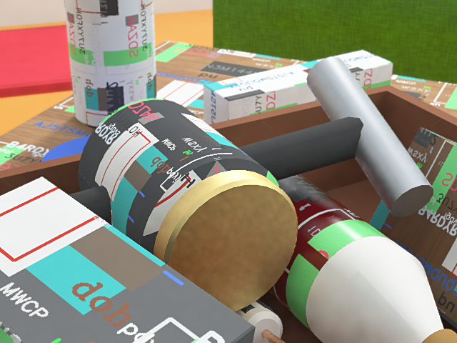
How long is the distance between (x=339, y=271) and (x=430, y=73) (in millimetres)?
625

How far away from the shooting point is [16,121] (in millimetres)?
2734

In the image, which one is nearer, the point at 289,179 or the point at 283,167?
the point at 283,167

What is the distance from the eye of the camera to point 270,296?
0.50 m

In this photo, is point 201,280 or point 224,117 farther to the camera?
point 224,117

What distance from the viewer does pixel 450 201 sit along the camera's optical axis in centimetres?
46.3

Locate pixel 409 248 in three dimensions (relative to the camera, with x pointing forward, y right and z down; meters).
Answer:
(0.477, 0.106, 0.045)

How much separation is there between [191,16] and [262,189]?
3.52m

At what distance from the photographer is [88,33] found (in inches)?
26.76

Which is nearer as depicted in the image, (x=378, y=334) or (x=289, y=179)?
(x=378, y=334)

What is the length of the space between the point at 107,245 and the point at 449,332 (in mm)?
176

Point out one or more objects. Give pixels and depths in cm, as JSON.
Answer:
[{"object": "jar", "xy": [192, 199], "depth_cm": 38.6}]

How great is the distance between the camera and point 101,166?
446mm

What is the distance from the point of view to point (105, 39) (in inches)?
26.75

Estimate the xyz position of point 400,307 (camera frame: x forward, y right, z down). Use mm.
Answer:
(400, 85, 67)

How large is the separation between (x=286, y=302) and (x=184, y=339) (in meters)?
0.18

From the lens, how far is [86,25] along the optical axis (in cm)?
67.7

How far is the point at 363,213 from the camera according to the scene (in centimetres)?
58.7
